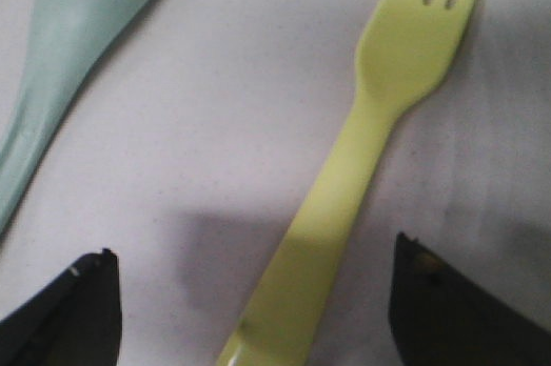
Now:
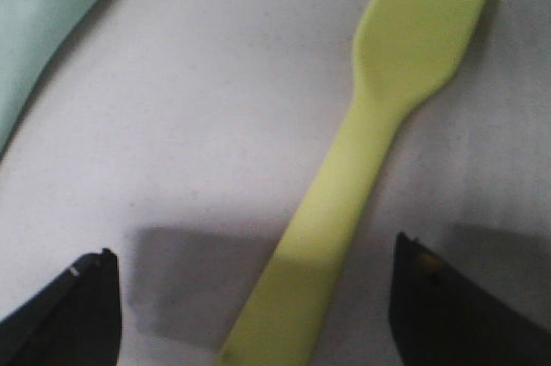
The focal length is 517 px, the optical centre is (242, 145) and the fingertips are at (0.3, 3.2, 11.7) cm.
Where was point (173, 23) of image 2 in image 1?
[200, 35]
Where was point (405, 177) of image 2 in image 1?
[400, 170]
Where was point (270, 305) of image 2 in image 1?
[282, 282]
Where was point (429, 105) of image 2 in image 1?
[421, 108]
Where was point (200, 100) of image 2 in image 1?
[222, 101]
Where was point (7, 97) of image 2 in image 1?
[55, 97]
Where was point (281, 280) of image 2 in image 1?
[291, 259]
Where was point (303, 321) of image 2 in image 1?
[311, 295]
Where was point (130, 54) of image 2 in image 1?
[162, 61]
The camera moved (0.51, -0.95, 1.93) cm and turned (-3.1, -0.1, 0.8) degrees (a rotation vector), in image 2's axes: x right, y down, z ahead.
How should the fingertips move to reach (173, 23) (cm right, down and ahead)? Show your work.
Same point in image 1: (200, 35)
Lens distortion: small
With the camera's turn undone = (200, 35) rotated by (3.1, 0.1, -0.8) degrees = (199, 6)
Parallax in x = 199 − 173 = 26 px
Pixels from centre = 199 − 242 = -43 px
Depth = (focal length × move right − pixels from centre × move ahead) / parallax = (517 × 0.51 − (-43) × 1.93) / 26 = (263.67 − (-82.99)) / 26 = 346.66 / 26 = 13.3 cm
Right of the camera = (x − centre x) × depth / focal length = (173 − 242) × 13.3 / 517 = -1.8 cm
Down from the camera = (y − centre y) × depth / focal length = (23 − 145) × 13.3 / 517 = -3.1 cm
Offset = (right, down, depth) − fingertips = (-1.8, -3.1, 13.3) − (0.3, 3.2, 11.7) = (-2.1, -6.3, 1.6) cm
Between the fingers? no
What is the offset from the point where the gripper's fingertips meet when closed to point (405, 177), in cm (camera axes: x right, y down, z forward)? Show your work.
Same point in image 1: (400, 170)
Lens distortion: small
With the camera's turn undone = (400, 170) rotated by (3.1, 0.1, -0.8) degrees = (401, 140)
Parallax in y = 140 − 177 = -37 px
Pixels from centre = 140 − 145 = -5 px
Depth = (focal length × move down − pixels from centre × move ahead) / parallax = (517 × (-0.95) − (-5) × 1.93) / (-37) = (-491.15 − (-9.65)) / (-37) = -481.5 / (-37) = 13.0 cm
Right of the camera = (x − centre x) × depth / focal length = (405 − 242) × 13.0 / 517 = 4.1 cm
Down from the camera = (y − centre y) × depth / focal length = (177 − 145) × 13.0 / 517 = 0.8 cm
Offset = (right, down, depth) − fingertips = (4.1, 0.8, 13.0) − (0.3, 3.2, 11.7) = (3.8, -2.4, 1.3) cm
Between the fingers? no
